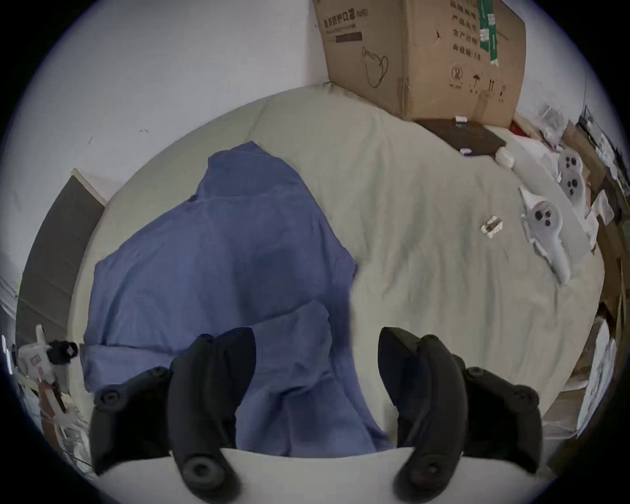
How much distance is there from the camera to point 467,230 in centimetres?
17.7

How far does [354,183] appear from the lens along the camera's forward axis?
23.9 centimetres

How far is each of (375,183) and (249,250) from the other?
0.185 meters

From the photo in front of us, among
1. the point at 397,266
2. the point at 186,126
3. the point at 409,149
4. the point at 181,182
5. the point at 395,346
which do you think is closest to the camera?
the point at 395,346

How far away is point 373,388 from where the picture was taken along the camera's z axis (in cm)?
12.6

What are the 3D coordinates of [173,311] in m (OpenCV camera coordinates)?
(-0.187, 0.078, 0.193)

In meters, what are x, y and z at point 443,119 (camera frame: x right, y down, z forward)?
(0.324, -0.337, 0.319)

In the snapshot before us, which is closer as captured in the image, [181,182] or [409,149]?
[409,149]

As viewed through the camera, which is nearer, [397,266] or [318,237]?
[397,266]

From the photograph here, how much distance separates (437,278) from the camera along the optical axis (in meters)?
0.161

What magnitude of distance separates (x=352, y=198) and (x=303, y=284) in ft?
0.406

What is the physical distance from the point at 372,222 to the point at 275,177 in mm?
168

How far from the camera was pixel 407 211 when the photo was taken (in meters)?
0.204

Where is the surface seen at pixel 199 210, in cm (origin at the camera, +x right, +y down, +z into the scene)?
(-19.9, -7.3, 27.8)

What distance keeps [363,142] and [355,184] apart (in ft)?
0.394

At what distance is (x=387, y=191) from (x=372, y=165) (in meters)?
0.059

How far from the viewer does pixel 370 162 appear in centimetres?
25.7

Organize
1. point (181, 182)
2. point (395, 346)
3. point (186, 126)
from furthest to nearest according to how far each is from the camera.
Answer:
1. point (186, 126)
2. point (181, 182)
3. point (395, 346)

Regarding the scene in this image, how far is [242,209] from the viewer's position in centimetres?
25.4

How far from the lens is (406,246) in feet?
0.601

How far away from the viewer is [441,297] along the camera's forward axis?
0.151 metres

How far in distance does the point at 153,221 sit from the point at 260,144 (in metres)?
0.294

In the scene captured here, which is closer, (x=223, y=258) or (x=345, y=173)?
(x=223, y=258)
